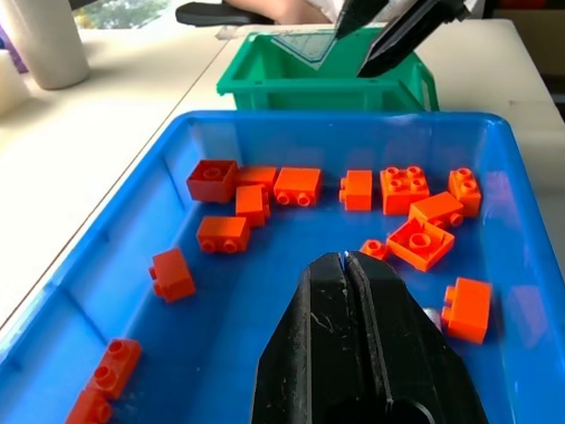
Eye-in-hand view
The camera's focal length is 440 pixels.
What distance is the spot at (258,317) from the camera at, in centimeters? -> That's 24.9 centimeters.
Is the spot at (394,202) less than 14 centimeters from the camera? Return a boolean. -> false
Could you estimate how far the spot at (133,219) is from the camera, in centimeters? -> 26.6 centimeters from the camera.
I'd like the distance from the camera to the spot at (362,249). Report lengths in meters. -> The spot at (362,249) sits about 0.263 meters away.
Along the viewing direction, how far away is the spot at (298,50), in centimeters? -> The depth is 41.6 centimeters.
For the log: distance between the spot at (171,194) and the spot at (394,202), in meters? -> Estimated: 0.152 meters.
